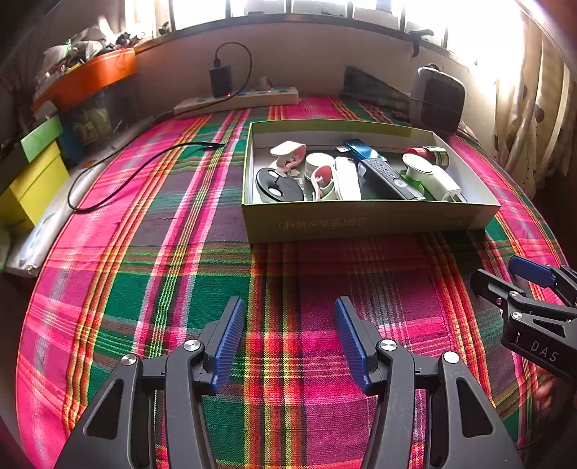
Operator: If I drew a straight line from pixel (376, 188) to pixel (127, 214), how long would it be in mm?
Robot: 238
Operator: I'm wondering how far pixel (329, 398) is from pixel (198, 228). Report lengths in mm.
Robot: 147
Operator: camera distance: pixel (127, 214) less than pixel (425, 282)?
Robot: No
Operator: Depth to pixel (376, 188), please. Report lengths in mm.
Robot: 179
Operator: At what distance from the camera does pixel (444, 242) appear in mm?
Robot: 154
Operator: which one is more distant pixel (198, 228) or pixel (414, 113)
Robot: pixel (414, 113)
